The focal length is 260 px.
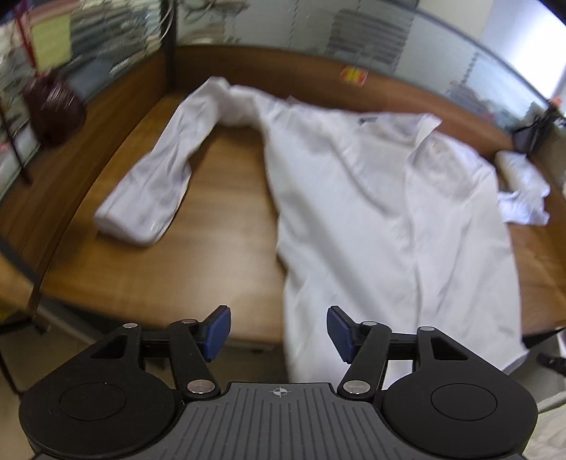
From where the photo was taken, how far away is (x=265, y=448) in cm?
3.6

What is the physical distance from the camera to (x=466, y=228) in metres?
0.382

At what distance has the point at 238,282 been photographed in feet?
0.957

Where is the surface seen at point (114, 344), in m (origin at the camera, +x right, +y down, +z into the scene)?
(-0.057, 0.036, 0.069)

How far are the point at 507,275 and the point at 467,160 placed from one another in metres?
0.259

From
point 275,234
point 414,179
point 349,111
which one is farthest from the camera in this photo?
point 349,111

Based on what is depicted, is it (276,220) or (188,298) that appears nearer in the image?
(188,298)

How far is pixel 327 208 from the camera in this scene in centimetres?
35.0

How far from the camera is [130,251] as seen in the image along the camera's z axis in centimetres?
28.9

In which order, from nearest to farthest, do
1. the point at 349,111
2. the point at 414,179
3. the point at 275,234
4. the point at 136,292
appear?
the point at 136,292 → the point at 275,234 → the point at 414,179 → the point at 349,111

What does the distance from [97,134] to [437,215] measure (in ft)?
1.864

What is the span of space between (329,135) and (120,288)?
40.5cm

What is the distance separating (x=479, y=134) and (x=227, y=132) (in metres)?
0.700

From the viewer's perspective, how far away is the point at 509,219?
17.60 inches

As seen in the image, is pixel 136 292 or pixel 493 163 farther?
pixel 493 163

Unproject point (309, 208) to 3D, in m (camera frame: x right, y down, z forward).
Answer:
(0.031, -0.038, 0.343)

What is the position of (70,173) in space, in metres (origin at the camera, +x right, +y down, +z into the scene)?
(-0.299, -0.090, 0.266)

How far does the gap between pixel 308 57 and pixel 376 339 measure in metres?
0.603

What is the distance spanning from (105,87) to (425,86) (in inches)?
27.21

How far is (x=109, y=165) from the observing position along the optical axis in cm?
36.2

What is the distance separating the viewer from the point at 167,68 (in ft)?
1.542

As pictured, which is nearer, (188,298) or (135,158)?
(188,298)

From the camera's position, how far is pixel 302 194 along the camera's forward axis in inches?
13.91
